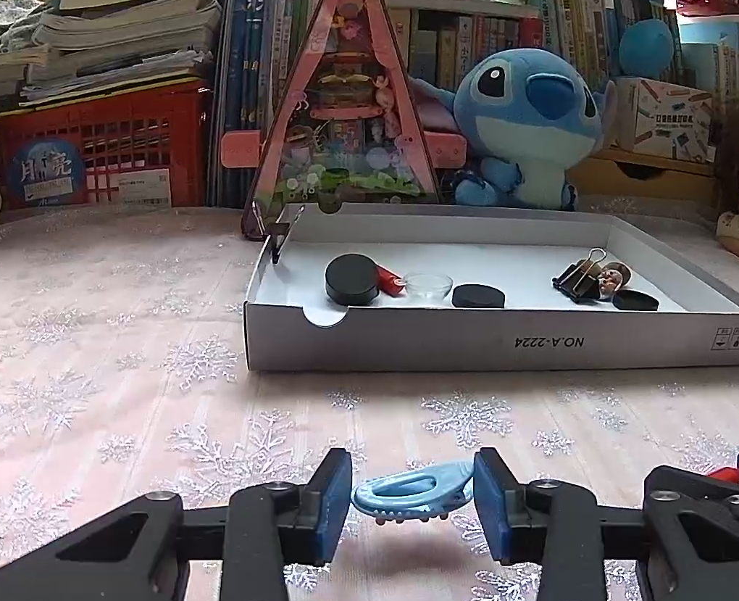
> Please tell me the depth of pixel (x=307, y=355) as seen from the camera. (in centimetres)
24.9
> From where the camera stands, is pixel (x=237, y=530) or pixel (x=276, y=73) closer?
pixel (x=237, y=530)
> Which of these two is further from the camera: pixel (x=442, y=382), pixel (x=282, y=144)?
pixel (x=282, y=144)
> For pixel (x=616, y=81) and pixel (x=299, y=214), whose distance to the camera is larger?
pixel (x=616, y=81)
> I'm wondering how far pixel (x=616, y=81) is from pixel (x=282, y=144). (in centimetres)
43.3
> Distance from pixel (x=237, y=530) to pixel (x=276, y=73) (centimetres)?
52.1
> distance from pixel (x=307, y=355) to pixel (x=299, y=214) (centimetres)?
21.7
